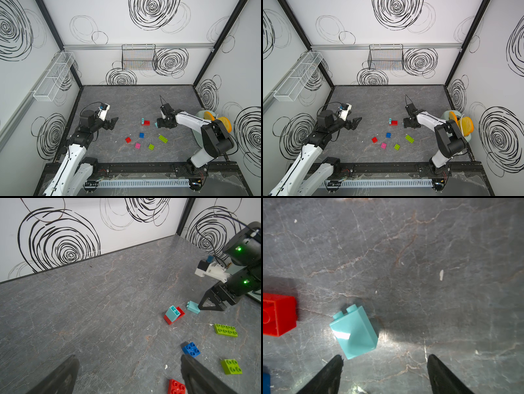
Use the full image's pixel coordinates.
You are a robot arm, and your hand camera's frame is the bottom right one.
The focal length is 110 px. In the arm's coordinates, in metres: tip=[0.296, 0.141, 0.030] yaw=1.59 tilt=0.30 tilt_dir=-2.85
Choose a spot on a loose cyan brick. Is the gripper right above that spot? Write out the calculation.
Loose cyan brick: pixel (354, 332)
Spot straight below the gripper: (387, 342)
Offset right in the image ≈ -0.031 m
Offset up in the image ≈ 0.018 m
Image right, in the arm's axes = (cos(yaw), sin(yaw)) = (cos(1.59), sin(1.59)) = (-0.019, 1.000)
Image up, in the arm's axes = (-sin(yaw), cos(yaw)) = (-1.000, -0.019)
Move = offset right × image right + offset up × image up = -0.031 × (-0.019, 1.000) + 0.018 × (-1.000, -0.019) = (-0.017, -0.031) m
Target = tip + move = (0.296, 0.141) + (-0.017, -0.031) = (0.279, 0.110) m
Length of the move = √((-0.017)² + (-0.031)²) = 0.035 m
Lined up (within 0.02 m)? 0.035 ≥ 0.02, so no
